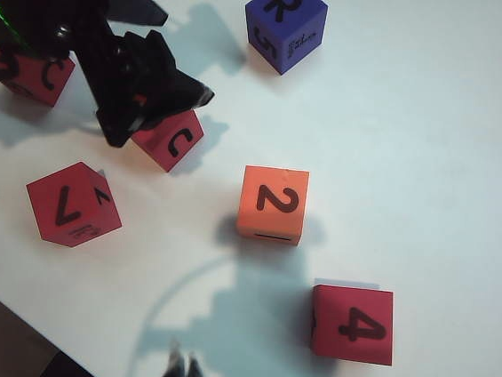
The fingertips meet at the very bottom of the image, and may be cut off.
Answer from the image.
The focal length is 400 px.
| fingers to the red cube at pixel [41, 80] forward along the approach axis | 324 mm. |
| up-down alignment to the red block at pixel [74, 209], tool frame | 88 mm down. |
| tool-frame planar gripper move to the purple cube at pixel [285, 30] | 55 mm to the right, then 33 mm up. |
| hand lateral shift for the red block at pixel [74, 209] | 116 mm to the left. |
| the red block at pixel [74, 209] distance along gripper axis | 216 mm. |
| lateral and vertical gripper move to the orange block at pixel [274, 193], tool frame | 44 mm to the right, then 69 mm down. |
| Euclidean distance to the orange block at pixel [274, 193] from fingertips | 227 mm. |
